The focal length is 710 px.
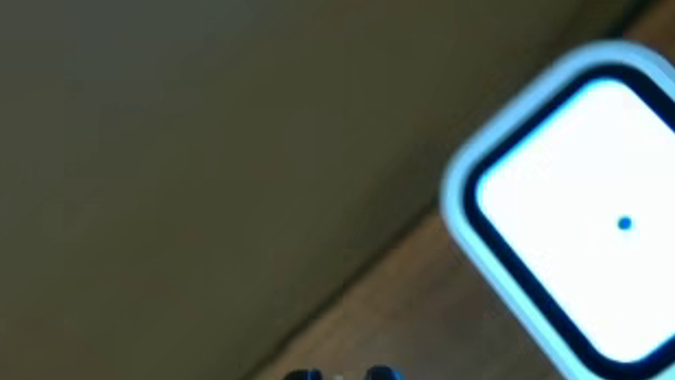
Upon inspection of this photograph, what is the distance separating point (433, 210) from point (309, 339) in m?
0.10

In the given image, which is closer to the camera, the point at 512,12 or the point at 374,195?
the point at 512,12

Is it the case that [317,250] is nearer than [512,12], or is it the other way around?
[512,12]

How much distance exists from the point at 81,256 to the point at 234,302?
0.09m

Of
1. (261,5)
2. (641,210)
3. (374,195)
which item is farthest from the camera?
(374,195)

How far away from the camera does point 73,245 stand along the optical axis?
0.28m

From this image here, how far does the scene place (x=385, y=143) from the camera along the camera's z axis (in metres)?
0.32

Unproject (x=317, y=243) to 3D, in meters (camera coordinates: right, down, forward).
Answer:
(-0.009, 0.026, 0.348)

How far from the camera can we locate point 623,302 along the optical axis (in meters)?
0.22

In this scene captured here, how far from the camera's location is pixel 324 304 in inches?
14.99

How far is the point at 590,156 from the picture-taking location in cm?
22.6

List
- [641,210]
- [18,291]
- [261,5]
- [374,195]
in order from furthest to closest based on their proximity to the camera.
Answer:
[374,195] → [18,291] → [261,5] → [641,210]

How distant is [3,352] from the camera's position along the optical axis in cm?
31.1

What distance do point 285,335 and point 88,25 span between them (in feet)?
0.72

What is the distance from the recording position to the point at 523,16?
30.0 centimetres

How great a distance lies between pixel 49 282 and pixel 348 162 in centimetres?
13.5

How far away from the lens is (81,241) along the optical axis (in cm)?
28.6

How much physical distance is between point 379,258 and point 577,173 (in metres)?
0.16

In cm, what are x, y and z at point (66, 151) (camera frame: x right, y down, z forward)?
(-9.7, -1.4, 25.3)

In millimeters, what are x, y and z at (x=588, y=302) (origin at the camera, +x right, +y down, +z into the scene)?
(79, 35, 223)

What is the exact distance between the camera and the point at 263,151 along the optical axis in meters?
0.29

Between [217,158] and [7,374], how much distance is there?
0.470 feet
